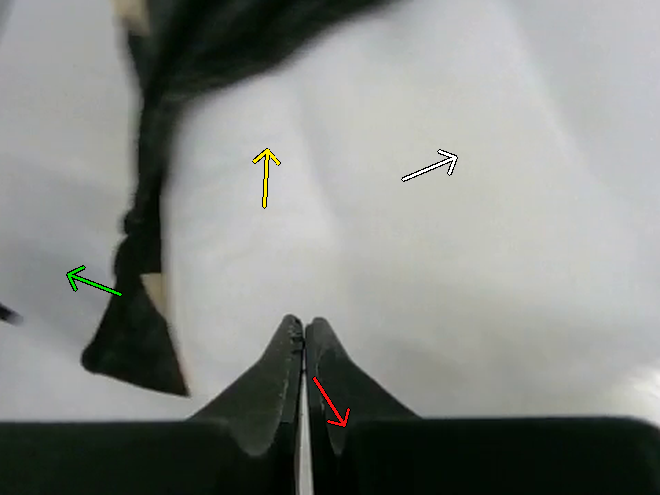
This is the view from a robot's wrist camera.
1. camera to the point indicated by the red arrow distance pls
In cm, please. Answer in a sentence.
In this image, the depth of the point indicated by the red arrow is roughly 7.5 centimetres.
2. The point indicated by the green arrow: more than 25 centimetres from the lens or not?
yep
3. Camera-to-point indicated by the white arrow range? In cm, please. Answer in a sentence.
From the lens, the point indicated by the white arrow is about 27.6 centimetres away.
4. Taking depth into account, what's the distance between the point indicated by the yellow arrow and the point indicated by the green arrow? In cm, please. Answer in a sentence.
The distance separating the point indicated by the yellow arrow and the point indicated by the green arrow is roughly 29.0 centimetres.
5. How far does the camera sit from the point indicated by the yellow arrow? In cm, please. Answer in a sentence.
The distance between the camera and the point indicated by the yellow arrow comes out to 32.4 centimetres.
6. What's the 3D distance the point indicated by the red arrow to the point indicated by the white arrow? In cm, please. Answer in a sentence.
The vector from the point indicated by the red arrow to the point indicated by the white arrow has a length of 22.2 centimetres.
